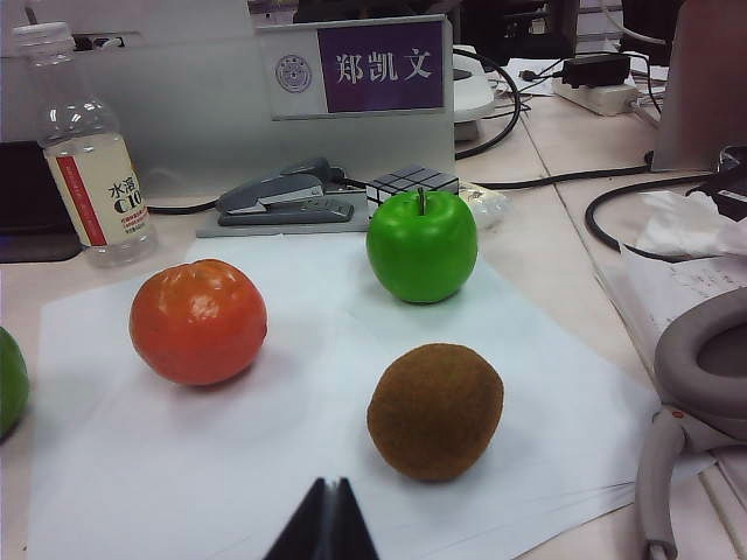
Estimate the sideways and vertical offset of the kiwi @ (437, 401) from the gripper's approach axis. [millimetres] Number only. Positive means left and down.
[-31, 86]

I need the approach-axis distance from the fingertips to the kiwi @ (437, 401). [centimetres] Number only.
10.8

